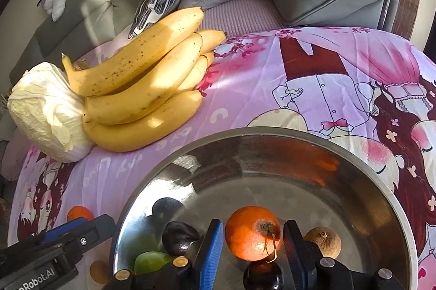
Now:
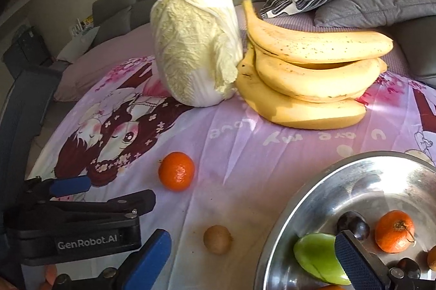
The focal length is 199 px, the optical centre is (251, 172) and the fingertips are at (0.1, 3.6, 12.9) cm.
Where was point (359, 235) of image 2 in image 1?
[180, 247]
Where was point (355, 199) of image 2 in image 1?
[189, 204]
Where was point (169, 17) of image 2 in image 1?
[15, 115]
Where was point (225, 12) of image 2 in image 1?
[48, 86]
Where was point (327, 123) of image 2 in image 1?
[160, 131]
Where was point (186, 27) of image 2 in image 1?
[27, 116]
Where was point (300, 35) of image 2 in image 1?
[101, 68]
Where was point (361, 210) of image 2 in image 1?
[201, 213]
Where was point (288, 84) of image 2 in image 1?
[107, 116]
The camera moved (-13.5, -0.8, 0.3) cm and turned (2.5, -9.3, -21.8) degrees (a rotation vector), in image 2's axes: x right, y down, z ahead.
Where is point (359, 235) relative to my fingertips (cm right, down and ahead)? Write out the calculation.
Same point in image 1: (180, 247)
Lens distortion: too large to triangulate
Depth ~ 13.5 cm
Right of the camera ~ 8.5 cm
Down from the camera ~ 4.9 cm
From the fingertips = (right, down, depth) - fingertips = (8.5, 4.9, 13.5) - (0.1, 3.6, 12.9) = (8.4, 1.3, 0.6) cm
Would closing now pinch that exact spot? no
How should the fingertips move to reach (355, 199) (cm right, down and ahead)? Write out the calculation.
Same point in image 1: (189, 204)
Lens distortion: too large to triangulate
Depth ~ 16.8 cm
Right of the camera ~ 9.8 cm
Down from the camera ~ 2.6 cm
From the fingertips = (right, down, depth) - fingertips = (9.8, 2.6, 16.8) - (0.1, 3.6, 12.9) = (9.7, -1.0, 3.9) cm
Would closing now pinch that exact spot? no
